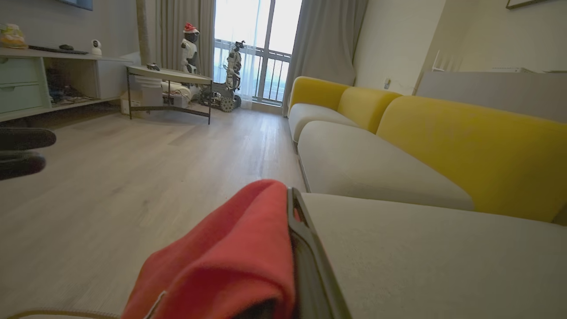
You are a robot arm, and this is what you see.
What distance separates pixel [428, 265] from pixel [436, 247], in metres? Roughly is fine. Just about 0.07 m.
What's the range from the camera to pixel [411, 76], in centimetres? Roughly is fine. 192 cm.
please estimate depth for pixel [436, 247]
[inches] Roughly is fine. Looks like 17 in.
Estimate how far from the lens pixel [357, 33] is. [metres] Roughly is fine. Looks like 3.33 m.
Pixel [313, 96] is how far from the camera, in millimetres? 2841 mm or so.
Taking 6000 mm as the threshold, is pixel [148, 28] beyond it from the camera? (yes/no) No
